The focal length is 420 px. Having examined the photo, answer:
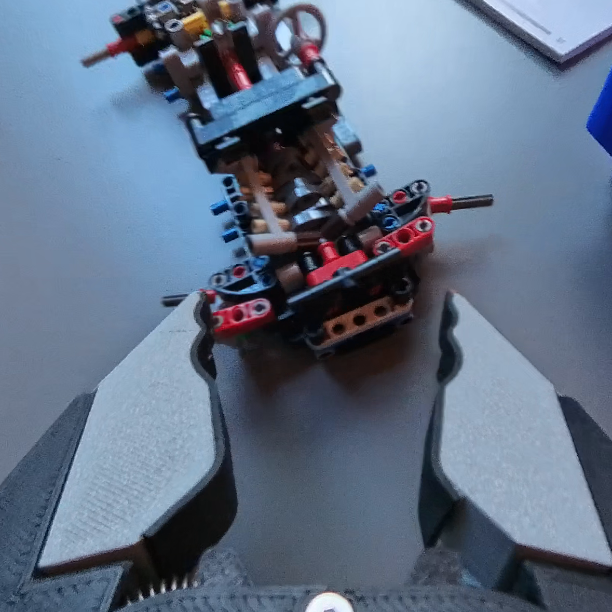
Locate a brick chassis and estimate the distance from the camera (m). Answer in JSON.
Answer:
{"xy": [288, 169], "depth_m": 0.161}

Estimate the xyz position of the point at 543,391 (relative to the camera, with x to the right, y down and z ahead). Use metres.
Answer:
(0.052, 0.019, 0.087)

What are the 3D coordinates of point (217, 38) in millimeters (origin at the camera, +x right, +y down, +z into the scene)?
(-37, -114, 193)

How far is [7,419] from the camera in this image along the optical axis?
179 millimetres

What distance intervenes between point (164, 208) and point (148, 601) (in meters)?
0.184

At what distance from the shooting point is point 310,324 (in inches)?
5.69

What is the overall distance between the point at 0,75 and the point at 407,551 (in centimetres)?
33.9

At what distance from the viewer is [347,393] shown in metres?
0.155

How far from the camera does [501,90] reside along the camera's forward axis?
197 millimetres

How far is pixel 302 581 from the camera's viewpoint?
133 mm

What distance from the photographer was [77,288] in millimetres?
200

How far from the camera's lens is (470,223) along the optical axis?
173 millimetres

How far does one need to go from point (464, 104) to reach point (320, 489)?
7.12 inches

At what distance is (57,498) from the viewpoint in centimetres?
6.8

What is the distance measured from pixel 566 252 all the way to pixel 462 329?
0.084 m
